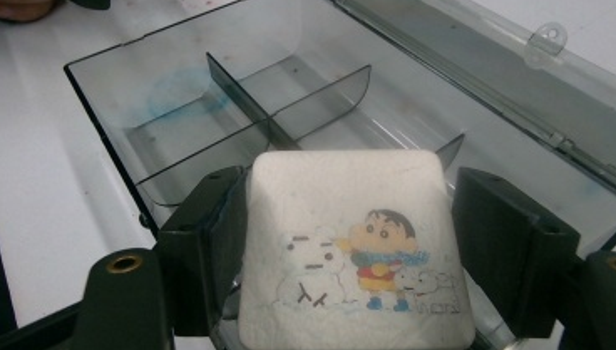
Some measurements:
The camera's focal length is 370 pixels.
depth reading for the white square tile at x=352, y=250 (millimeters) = 83
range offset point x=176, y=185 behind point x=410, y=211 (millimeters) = 71
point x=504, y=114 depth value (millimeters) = 128
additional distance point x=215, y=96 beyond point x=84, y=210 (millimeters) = 42
